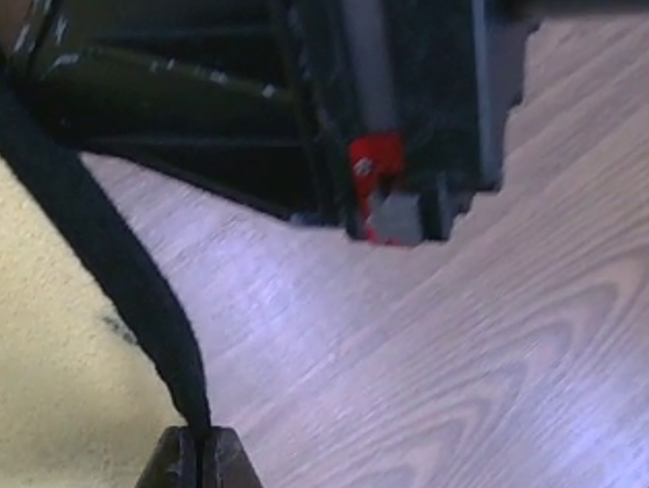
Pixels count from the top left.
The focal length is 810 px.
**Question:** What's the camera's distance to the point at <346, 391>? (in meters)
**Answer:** 0.219

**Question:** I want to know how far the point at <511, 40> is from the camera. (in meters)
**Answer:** 0.114

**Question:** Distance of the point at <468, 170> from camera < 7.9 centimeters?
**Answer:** no

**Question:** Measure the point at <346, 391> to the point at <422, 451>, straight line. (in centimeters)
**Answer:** 3.3

